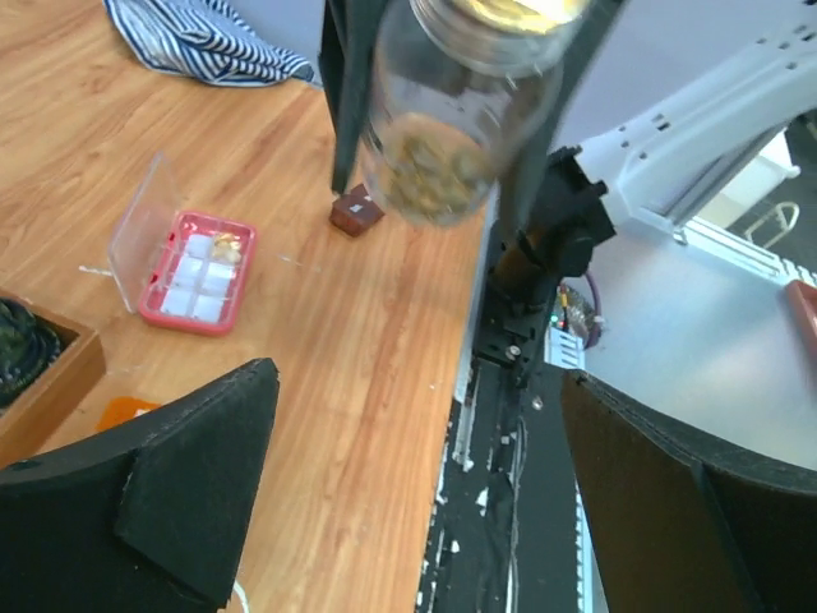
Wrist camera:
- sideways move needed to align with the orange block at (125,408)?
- 177 millimetres to the left.
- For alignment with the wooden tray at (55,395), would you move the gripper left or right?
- Left.
